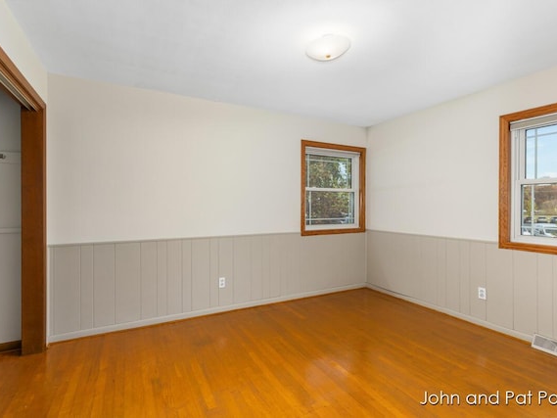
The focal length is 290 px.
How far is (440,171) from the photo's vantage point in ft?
11.3

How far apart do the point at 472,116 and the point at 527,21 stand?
1355 mm

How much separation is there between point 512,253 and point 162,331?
11.5 feet

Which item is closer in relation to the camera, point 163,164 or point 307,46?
point 307,46

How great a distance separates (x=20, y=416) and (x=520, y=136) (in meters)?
4.48

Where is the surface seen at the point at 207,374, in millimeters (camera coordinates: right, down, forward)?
(-535, 1231, 2114)

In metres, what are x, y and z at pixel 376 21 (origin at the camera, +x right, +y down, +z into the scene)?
(0.62, -1.20, 1.85)

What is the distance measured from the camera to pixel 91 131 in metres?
2.68

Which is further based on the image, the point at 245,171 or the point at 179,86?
the point at 245,171

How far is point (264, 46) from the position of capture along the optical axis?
2.14 metres

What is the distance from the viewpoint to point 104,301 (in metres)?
2.72

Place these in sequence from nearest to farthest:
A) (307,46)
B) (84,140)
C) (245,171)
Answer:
(307,46)
(84,140)
(245,171)

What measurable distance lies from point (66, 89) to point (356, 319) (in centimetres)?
371

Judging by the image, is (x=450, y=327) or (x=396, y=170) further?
(x=396, y=170)

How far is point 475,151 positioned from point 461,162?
0.17m

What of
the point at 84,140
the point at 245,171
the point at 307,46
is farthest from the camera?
the point at 245,171

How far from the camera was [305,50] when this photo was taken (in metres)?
2.19

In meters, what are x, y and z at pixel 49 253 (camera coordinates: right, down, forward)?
(-2.07, 0.40, 2.52)

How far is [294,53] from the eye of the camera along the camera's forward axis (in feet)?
7.35

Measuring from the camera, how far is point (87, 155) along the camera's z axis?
266 centimetres

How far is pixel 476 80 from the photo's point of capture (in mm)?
2772

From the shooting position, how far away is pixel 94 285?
2.68 metres

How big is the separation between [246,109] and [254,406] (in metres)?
2.97
